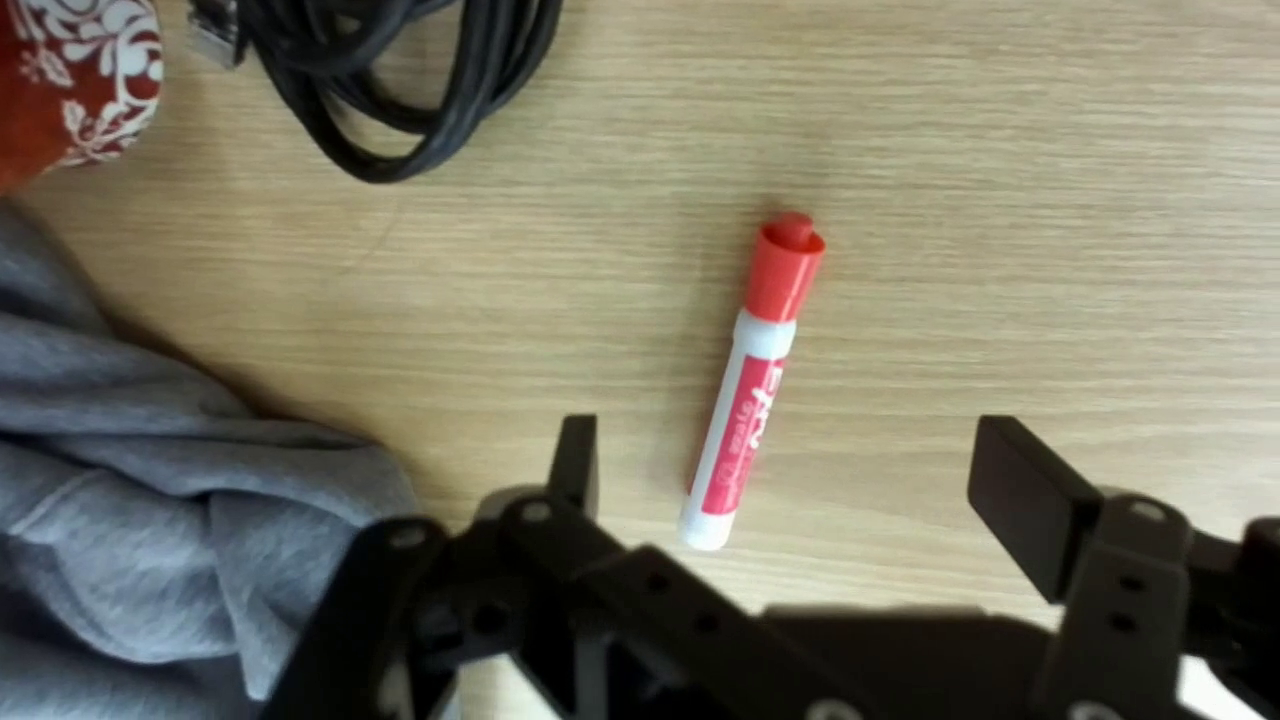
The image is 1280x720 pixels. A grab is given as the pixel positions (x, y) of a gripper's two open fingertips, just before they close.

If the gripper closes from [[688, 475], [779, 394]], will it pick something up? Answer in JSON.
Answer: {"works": false, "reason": "too_narrow"}

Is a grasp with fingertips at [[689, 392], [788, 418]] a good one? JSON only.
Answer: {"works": true}

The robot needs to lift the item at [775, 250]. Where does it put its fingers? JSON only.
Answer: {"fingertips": [[682, 387], [800, 409]]}

